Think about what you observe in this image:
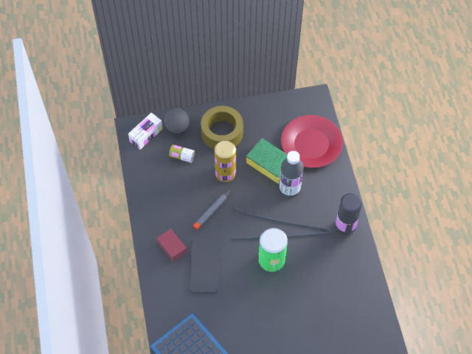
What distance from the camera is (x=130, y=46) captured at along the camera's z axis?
268.1 cm

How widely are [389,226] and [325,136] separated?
3.320ft

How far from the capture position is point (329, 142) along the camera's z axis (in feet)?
7.797

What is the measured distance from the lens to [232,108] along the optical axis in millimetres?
2377

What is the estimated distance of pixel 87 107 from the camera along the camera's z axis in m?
3.553

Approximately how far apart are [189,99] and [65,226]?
32.04 inches

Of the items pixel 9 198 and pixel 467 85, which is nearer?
pixel 9 198

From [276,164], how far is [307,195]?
0.115 m

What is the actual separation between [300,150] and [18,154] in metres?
1.489

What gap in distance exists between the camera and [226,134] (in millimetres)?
2394

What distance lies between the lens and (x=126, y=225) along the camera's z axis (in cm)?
329.6

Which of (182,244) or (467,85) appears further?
(467,85)

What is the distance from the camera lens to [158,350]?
6.838 ft

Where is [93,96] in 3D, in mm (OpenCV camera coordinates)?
(-580, -325, 3578)

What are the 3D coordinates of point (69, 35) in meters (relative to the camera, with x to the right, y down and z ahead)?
(-0.705, -0.599, 3.730)

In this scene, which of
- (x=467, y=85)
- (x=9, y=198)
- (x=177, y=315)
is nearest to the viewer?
(x=177, y=315)

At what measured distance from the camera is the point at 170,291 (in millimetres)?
2172
